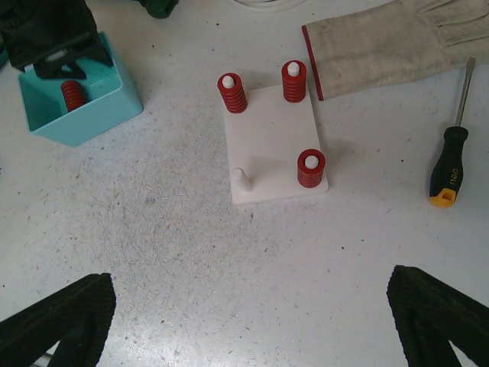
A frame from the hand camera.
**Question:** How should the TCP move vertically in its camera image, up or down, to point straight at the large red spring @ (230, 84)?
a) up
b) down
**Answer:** a

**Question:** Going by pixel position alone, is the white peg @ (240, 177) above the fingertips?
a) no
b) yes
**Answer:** b

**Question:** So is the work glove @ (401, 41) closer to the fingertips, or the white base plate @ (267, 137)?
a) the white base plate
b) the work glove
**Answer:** a

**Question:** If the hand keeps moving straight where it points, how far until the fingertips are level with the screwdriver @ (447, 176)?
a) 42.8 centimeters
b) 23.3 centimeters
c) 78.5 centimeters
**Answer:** b

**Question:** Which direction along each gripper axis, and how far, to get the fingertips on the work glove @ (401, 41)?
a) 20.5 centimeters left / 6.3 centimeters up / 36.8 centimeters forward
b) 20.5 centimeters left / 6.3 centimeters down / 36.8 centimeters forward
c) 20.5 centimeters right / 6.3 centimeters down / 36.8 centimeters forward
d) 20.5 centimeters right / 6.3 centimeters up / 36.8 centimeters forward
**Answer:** d

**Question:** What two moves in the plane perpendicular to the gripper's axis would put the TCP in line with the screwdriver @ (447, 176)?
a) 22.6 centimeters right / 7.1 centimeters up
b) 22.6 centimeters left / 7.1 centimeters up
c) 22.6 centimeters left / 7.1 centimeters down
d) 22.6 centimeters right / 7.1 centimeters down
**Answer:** d

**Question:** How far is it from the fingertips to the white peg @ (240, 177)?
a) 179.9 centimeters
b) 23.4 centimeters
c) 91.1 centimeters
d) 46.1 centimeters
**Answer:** b

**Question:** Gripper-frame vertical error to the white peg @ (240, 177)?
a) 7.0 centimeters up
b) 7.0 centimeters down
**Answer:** b

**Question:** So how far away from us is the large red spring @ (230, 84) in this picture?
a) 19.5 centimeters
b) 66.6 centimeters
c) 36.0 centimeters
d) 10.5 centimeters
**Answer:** c

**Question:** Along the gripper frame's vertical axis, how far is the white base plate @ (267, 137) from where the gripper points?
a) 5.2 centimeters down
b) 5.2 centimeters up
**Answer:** a

